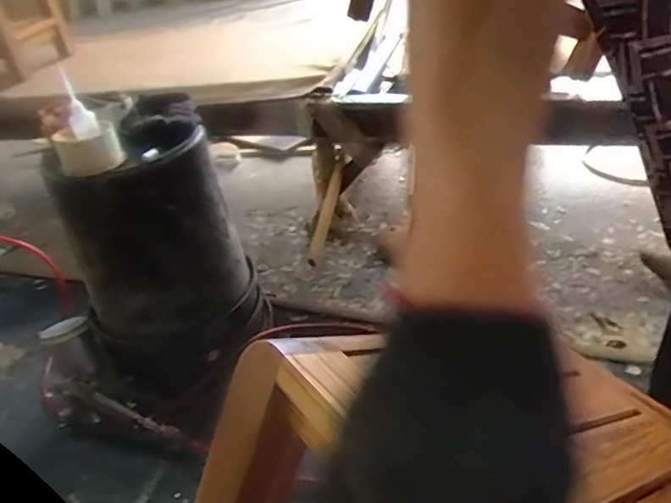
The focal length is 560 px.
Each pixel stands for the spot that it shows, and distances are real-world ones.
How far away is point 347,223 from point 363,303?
0.968 ft

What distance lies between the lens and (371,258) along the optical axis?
1.287 meters

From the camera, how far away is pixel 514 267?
224 millimetres

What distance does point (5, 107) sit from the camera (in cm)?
133.0

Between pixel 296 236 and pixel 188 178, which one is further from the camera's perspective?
pixel 296 236

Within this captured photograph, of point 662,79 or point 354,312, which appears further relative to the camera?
point 354,312

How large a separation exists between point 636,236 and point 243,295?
0.889m

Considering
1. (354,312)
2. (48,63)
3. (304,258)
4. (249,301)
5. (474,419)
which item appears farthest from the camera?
(48,63)

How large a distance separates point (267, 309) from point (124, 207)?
0.473 m

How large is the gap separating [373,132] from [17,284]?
0.896 metres

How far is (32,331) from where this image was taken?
113.7 centimetres

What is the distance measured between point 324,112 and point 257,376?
944 millimetres

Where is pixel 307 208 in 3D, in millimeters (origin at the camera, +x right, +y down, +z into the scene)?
(-75, -116, 1520)

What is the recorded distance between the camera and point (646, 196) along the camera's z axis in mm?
1287

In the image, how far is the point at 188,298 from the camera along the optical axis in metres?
0.908

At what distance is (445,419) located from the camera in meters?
0.230

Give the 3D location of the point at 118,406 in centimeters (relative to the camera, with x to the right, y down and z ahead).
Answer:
(-34.8, 24.8, 89.5)

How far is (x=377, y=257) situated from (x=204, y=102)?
520 millimetres

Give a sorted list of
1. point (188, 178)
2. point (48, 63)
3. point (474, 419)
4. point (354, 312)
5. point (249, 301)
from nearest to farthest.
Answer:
point (474, 419)
point (188, 178)
point (249, 301)
point (354, 312)
point (48, 63)

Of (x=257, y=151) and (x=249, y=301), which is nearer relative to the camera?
(x=249, y=301)

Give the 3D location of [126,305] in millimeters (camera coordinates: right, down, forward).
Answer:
(-319, 82, 852)

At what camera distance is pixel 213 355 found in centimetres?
95.7

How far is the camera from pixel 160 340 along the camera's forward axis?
0.905 metres
